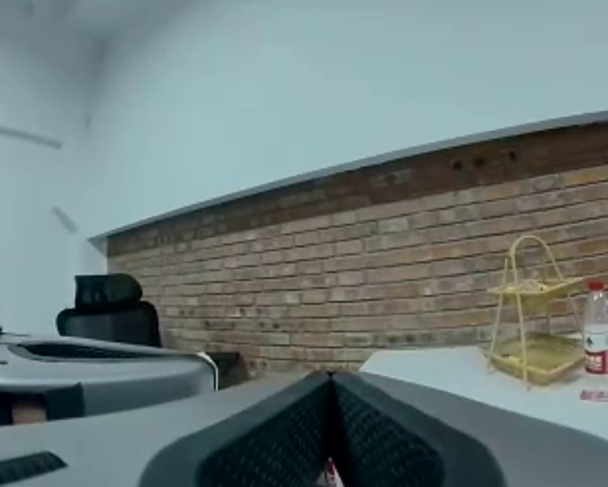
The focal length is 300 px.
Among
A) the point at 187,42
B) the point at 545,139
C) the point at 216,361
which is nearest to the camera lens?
the point at 545,139

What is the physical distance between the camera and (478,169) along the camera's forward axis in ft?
2.952

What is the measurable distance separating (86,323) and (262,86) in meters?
1.253

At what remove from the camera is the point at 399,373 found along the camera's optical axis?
80.7 centimetres

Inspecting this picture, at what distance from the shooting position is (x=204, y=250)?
1.494 metres

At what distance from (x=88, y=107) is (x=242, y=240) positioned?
1.935m

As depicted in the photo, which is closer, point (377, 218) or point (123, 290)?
point (377, 218)

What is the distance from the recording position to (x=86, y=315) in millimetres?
1147

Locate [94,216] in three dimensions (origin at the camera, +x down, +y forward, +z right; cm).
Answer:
(-17.1, 188.4, -145.3)

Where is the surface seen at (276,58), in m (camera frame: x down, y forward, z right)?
(-0.793, 1.169, -0.131)

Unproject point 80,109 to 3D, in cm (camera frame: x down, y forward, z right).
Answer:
(-102.5, 199.4, -178.8)

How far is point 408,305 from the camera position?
3.300ft

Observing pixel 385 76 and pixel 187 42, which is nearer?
pixel 385 76

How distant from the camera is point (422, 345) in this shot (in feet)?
3.200

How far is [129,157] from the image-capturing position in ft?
5.521

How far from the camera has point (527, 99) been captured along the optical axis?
0.709 meters

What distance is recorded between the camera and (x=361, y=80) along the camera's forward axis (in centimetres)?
97.7

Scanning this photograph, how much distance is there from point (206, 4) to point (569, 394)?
2.268 metres

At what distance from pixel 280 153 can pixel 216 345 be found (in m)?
0.962

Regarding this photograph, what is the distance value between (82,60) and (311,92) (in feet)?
7.461

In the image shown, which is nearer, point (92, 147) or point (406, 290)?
point (406, 290)

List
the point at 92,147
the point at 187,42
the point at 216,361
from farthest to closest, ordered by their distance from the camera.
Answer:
1. the point at 92,147
2. the point at 187,42
3. the point at 216,361

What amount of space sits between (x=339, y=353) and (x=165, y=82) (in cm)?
170.9
